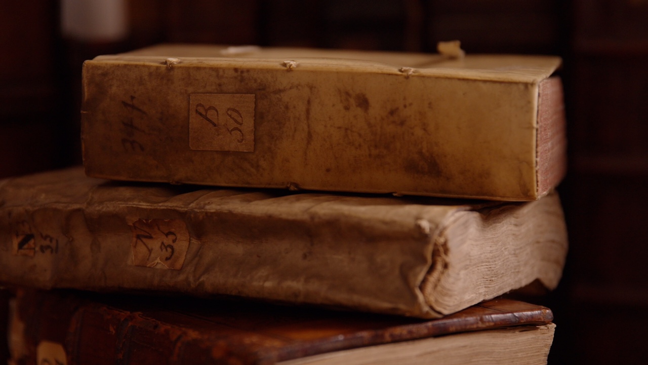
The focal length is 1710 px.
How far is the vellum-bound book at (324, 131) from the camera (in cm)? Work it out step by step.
Opposite edges: (80, 119), (564, 119)
Actual size ≈ 21.3 cm
Size in the image = 564 − 80 = 484 px
Depth = focal length × actual size ÷ size in the image = 1710 × 21.3 ÷ 484 = 75.3 cm
